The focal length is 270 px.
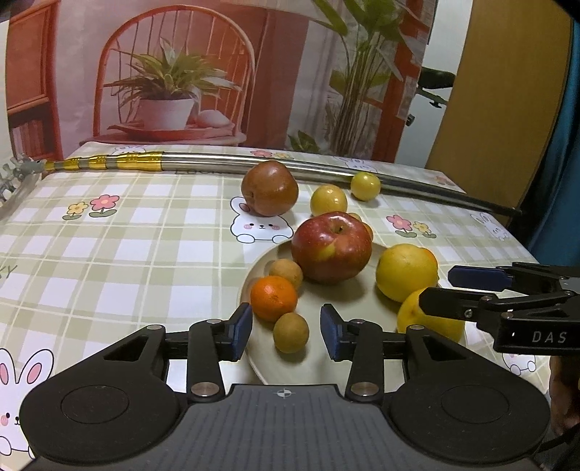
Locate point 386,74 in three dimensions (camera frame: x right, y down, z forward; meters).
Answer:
(0.297, -0.504, 0.643)

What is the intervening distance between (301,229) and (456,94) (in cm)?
69.2

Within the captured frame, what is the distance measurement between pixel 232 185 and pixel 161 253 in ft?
0.545

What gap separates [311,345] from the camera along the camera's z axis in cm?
19.6

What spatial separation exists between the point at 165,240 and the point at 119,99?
529mm

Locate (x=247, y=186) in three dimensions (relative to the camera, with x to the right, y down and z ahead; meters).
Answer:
(-0.044, -0.068, 0.305)

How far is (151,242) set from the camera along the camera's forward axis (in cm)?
25.7

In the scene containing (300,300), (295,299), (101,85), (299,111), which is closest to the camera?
(295,299)

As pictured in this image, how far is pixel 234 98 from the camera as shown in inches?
24.23

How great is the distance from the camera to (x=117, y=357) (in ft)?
0.239

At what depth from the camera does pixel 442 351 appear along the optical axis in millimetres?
73

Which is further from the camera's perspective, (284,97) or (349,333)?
(284,97)

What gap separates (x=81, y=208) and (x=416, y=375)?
37.6 cm

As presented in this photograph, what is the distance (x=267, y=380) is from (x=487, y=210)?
624mm

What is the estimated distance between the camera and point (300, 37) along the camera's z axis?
0.539 meters

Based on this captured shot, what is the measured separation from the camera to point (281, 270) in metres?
0.221

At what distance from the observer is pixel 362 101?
0.691m

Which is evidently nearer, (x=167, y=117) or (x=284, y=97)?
(x=167, y=117)

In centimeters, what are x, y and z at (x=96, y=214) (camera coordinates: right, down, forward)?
(-23.0, -3.8, 27.3)

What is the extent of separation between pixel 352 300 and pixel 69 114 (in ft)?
2.552

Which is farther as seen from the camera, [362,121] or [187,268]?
[362,121]

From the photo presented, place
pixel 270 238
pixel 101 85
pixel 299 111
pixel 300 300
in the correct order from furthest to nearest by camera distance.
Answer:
pixel 299 111 > pixel 101 85 > pixel 270 238 > pixel 300 300

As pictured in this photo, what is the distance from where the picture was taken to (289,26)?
0.513 m
